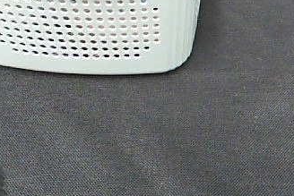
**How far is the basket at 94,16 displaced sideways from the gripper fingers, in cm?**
7.4 centimeters to the left

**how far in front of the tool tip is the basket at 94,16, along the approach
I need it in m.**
~0.295 meters

